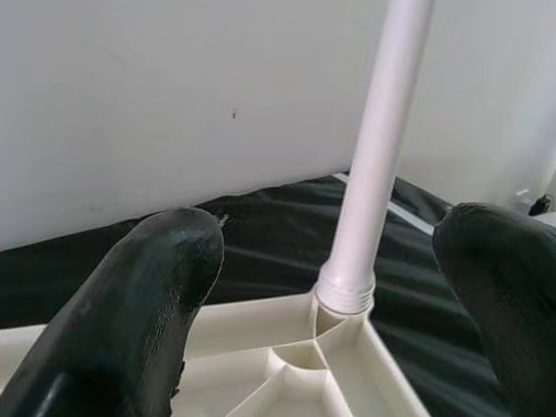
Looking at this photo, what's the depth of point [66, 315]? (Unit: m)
0.063 meters.
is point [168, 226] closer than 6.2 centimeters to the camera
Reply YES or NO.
NO.
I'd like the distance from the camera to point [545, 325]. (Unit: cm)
6.6 centimeters.
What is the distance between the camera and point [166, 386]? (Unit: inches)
2.8 inches.
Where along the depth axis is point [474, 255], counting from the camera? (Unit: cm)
8.3 centimeters.
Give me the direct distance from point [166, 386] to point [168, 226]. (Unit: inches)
1.1 inches.
